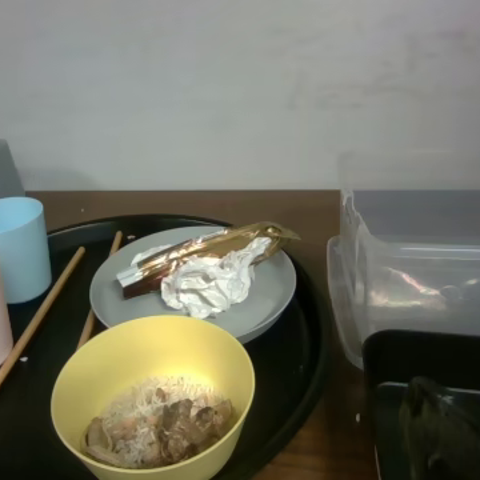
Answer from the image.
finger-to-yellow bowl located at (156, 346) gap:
21.8 cm
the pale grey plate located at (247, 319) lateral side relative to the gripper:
right
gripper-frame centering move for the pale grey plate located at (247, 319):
4.5 cm to the right, 14.5 cm down
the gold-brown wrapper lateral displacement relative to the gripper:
4.9 cm to the left
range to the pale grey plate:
37.0 cm
